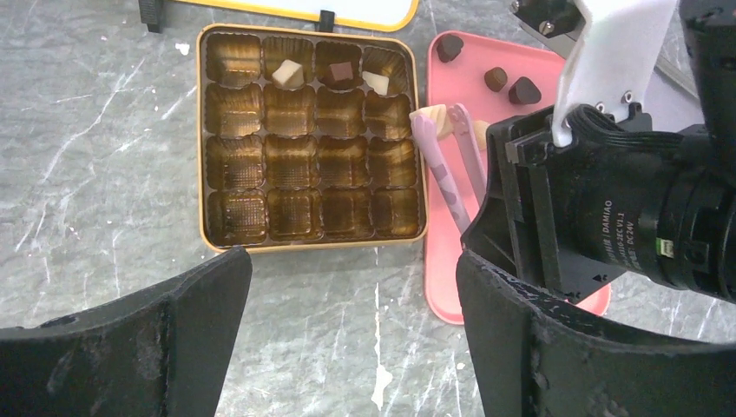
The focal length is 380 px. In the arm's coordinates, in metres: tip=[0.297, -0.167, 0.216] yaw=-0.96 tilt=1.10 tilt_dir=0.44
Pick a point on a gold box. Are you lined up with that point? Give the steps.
Gold box: at (292, 165)
Spot straight below the gripper: (290, 268)
Offset right in the image ~ -0.005 m
Offset up in the image ~ 0.092 m
Image right, in the arm's axes = (cos(yaw), sin(yaw)) = (cos(-0.96), sin(-0.96)) = (0.574, -0.819)
Image up, in the arm's axes = (-sin(yaw), cos(yaw)) = (0.819, 0.574)
Move = offset right * image right + offset up * image up = -0.005 * (0.574, -0.819) + 0.092 * (0.819, 0.574) = (0.072, 0.057) m
Target = tip + move = (0.297, -0.167) + (0.072, 0.057) = (0.369, -0.110) m
Distance to move = sqrt(0.072**2 + 0.057**2) = 0.092 m
Lined up (within 0.02 m)? 0.092 >= 0.02, so no
